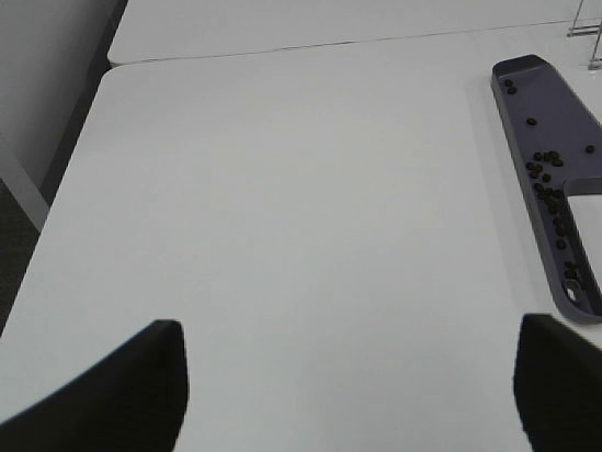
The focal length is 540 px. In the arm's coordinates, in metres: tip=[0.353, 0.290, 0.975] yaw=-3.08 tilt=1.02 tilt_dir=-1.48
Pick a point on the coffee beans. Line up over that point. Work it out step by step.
Coffee beans: at (546, 177)
Going straight down, the gripper lands: below the picture
Offset right in the picture ≈ 0.168 m
Offset up in the picture ≈ 0.271 m
Picture right, in the arm's axes = (cos(yaw), sin(yaw)) = (cos(-3.08), sin(-3.08)) = (-0.998, -0.062)
Picture up, in the arm's axes = (-sin(yaw), cos(yaw)) = (0.062, -0.998)
Move = offset right · picture right + offset up · picture up = 0.168 · (-0.998, -0.062) + 0.271 · (0.062, -0.998) = (-0.151, -0.281) m
New position = tip + move = (0.353, 0.290) + (-0.151, -0.281) = (0.202, 0.009) m
Length of the move = √((-0.151)² + (-0.281)²) = 0.319 m
Lined up before moving (within 0.02 m)? 0.319 ≥ 0.02, so no
